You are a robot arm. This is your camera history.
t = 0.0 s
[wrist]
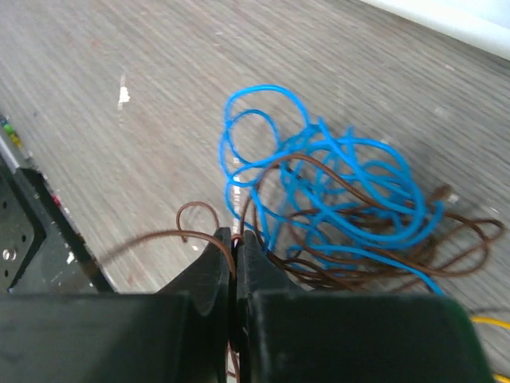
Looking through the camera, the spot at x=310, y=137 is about 16 cm away.
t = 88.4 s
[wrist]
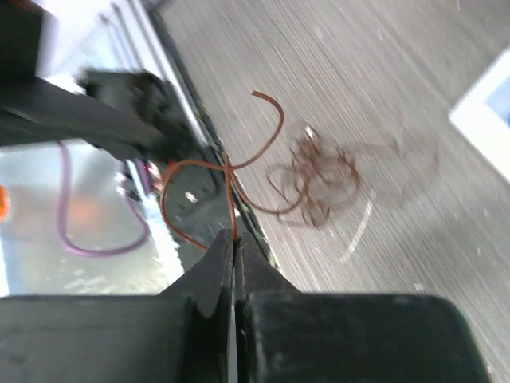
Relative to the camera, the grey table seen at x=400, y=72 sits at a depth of 36 cm.
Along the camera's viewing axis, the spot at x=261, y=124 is 42 cm out.
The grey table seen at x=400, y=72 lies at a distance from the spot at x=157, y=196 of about 33 cm.
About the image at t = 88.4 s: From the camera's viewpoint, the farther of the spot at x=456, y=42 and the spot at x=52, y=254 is the spot at x=52, y=254.
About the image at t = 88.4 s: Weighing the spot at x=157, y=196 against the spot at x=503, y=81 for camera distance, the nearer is the spot at x=503, y=81.
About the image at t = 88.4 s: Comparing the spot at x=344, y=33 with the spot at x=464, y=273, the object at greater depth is the spot at x=344, y=33.
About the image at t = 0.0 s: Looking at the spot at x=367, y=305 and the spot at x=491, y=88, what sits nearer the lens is the spot at x=367, y=305.
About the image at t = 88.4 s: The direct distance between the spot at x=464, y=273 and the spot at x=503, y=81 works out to 16 cm.
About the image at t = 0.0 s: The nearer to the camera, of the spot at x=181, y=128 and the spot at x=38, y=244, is the spot at x=181, y=128.
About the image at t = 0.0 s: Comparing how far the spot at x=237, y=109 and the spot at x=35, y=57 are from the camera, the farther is the spot at x=35, y=57.
